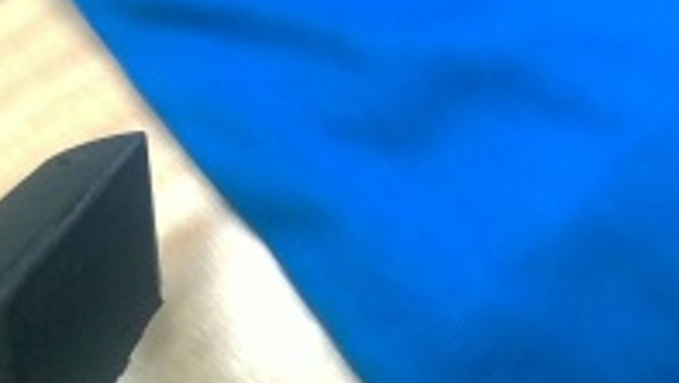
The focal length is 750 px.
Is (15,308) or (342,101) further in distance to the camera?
(342,101)

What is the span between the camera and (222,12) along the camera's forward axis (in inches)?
4.65

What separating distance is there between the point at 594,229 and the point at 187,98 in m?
0.064

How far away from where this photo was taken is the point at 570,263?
0.304 ft

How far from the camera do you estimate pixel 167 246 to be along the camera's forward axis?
113mm

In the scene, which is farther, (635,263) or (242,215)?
(242,215)

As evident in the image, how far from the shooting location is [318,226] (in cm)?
11.0

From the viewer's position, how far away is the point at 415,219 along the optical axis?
9.6 cm

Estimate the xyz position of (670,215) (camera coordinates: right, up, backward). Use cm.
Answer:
(4.3, -0.3, -9.5)

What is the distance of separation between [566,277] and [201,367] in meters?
0.051

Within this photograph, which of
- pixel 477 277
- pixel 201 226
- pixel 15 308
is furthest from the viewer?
pixel 201 226

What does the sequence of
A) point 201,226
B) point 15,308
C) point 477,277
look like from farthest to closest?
point 201,226, point 477,277, point 15,308

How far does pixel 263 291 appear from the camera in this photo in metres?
0.110

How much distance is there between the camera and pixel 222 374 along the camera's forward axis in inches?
4.22

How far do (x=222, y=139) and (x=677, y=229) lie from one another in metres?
0.066

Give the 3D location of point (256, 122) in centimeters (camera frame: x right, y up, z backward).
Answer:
(-1.2, 1.1, -11.4)

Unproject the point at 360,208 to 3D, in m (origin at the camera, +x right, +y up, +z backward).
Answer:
(0.003, -0.002, -0.101)

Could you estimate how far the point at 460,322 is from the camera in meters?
0.098

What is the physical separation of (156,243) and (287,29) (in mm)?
36

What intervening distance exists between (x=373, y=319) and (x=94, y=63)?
2.41 inches

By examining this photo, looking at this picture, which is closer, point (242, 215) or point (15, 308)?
point (15, 308)

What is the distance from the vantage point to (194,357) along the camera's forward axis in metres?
0.108

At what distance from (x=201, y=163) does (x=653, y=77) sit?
2.64 inches
